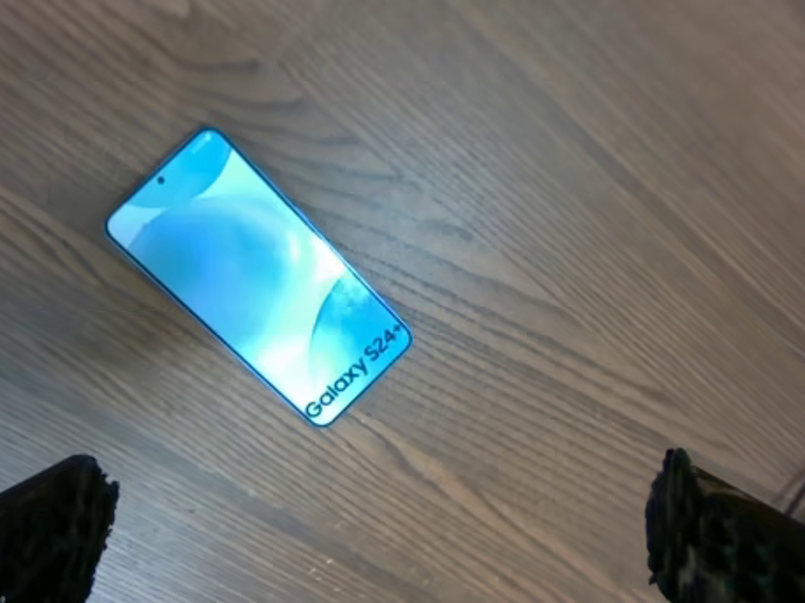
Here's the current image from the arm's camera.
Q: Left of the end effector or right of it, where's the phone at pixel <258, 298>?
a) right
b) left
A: b) left
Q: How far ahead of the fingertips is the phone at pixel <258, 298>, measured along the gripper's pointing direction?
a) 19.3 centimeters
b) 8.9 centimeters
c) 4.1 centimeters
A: a) 19.3 centimeters
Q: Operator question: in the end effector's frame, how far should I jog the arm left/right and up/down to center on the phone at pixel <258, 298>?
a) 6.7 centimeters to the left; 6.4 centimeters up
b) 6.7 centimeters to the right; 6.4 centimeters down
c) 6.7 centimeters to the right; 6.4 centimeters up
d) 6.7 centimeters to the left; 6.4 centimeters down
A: d) 6.7 centimeters to the left; 6.4 centimeters down
